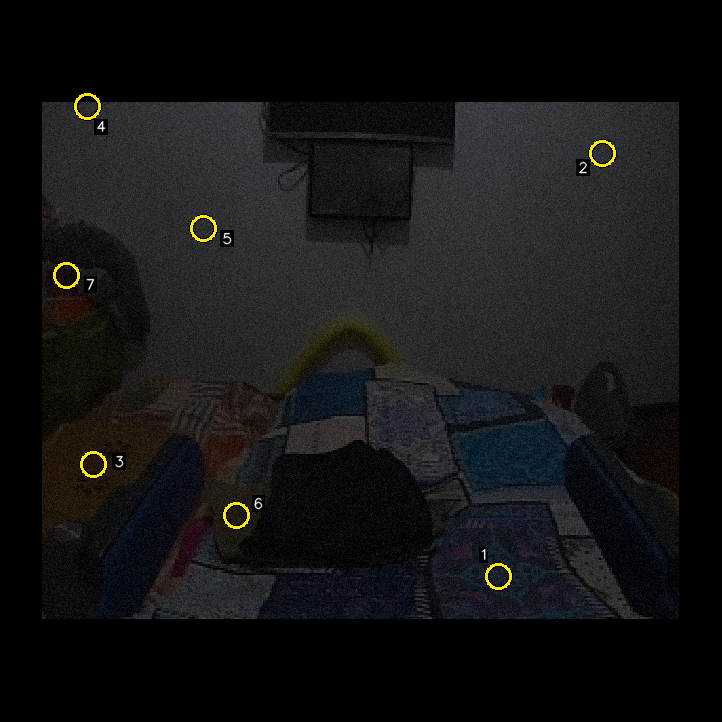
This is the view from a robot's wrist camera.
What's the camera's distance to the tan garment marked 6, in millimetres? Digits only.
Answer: 600
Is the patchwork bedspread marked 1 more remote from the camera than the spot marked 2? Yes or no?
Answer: no
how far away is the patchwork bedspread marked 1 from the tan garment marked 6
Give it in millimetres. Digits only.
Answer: 371
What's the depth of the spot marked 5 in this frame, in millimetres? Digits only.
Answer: 1631
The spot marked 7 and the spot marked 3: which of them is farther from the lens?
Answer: spot marked 7
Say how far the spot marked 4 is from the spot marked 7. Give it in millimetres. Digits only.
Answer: 795
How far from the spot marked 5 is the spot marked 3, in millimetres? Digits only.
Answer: 1153
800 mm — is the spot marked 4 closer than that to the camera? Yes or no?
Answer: no
